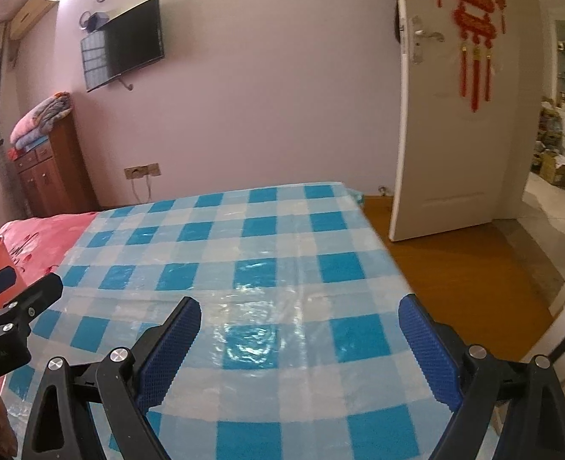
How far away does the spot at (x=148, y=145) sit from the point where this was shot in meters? 1.54
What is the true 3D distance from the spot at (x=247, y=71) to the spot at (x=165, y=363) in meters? 1.44
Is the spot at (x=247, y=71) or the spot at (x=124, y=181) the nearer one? spot at (x=247, y=71)
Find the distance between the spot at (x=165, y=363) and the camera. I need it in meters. 0.08
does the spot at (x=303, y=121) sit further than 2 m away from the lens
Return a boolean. False
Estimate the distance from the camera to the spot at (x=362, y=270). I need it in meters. 0.32
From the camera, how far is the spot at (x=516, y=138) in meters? 0.94
